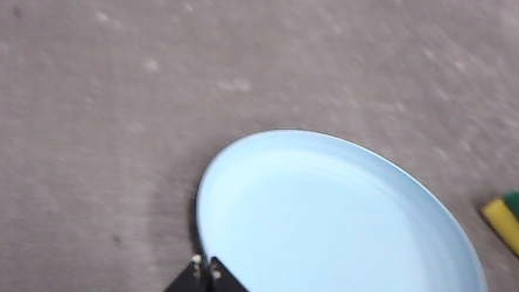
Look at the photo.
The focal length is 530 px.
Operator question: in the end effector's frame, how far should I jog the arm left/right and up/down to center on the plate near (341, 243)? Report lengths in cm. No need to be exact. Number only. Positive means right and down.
10, 11
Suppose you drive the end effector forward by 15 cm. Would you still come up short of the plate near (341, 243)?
yes
